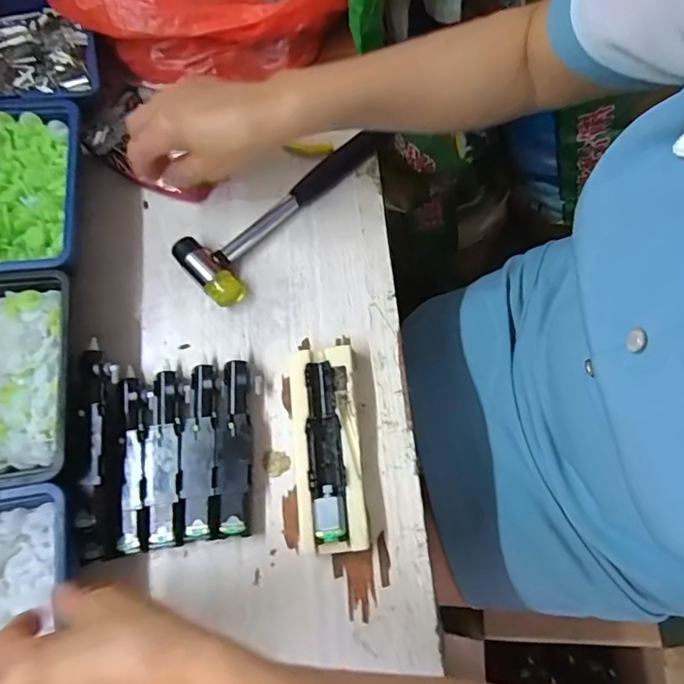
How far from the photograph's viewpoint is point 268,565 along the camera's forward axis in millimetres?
369

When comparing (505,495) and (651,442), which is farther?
(505,495)

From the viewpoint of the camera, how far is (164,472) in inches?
14.75

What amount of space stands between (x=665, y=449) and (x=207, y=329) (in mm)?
321

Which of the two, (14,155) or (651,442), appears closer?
(651,442)

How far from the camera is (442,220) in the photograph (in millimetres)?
907

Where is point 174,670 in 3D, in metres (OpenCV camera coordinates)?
(-0.073, 0.145, 0.243)

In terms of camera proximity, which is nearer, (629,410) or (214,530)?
(629,410)

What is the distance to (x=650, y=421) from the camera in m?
0.24

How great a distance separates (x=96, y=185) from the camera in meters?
0.47

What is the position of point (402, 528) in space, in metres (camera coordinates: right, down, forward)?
(0.043, 0.129, 0.367)

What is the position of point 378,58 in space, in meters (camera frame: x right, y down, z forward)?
(0.025, -0.192, 0.356)

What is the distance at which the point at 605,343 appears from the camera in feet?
0.90

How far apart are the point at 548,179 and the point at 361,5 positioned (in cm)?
61.3

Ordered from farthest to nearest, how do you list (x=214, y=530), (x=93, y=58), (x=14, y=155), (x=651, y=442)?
(x=93, y=58), (x=14, y=155), (x=214, y=530), (x=651, y=442)

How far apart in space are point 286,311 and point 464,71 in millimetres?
218

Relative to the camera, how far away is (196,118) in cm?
34.7

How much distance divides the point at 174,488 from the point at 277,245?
19.9 centimetres

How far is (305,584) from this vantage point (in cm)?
36.5

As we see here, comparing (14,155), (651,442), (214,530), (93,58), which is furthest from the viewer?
(93,58)

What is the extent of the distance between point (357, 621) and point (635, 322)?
0.26m

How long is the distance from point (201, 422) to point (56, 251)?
165 millimetres

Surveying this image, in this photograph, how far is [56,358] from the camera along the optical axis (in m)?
0.38
